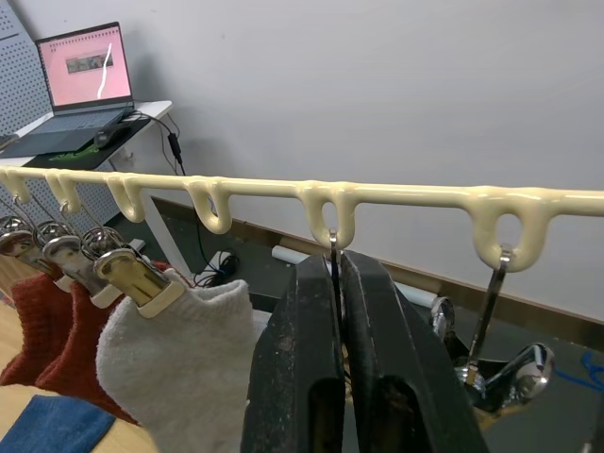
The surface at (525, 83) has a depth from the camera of 69 centimetres.
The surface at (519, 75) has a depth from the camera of 69 centimetres.
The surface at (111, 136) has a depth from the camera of 92 centimetres.
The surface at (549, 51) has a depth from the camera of 65 centimetres.
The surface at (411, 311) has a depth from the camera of 7 centimetres.
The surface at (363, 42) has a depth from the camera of 79 centimetres.
